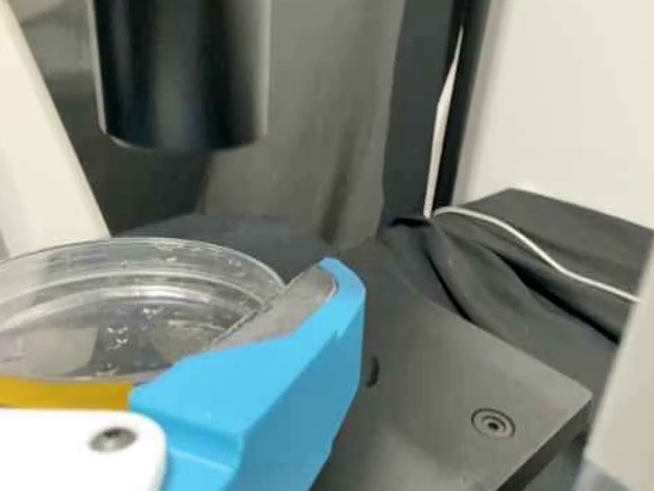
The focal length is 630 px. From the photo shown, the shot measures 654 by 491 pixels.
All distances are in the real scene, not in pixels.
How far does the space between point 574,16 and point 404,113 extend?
0.231m

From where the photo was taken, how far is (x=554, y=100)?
79.3 centimetres

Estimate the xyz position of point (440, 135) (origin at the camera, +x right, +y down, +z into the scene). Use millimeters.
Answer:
(157, -152, 873)

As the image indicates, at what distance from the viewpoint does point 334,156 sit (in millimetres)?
807

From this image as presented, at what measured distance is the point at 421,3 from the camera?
0.784 m

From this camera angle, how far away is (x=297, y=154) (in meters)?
0.769

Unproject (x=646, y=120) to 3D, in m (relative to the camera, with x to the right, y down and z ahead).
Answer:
(0.361, -0.142, 0.723)

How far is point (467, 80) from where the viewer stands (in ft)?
2.792

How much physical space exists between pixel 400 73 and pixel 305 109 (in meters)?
0.146

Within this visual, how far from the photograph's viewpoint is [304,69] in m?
0.727

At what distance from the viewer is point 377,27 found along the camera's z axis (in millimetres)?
765

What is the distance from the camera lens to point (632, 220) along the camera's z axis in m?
0.766

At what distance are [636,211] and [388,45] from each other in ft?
1.170

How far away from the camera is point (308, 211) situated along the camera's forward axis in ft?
2.680

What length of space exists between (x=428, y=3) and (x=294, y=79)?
0.687 feet

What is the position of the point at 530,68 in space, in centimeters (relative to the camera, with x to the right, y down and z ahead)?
(25.8, -22.5, 80.3)

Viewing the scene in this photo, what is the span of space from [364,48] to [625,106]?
1.013 ft

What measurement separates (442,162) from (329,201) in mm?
180
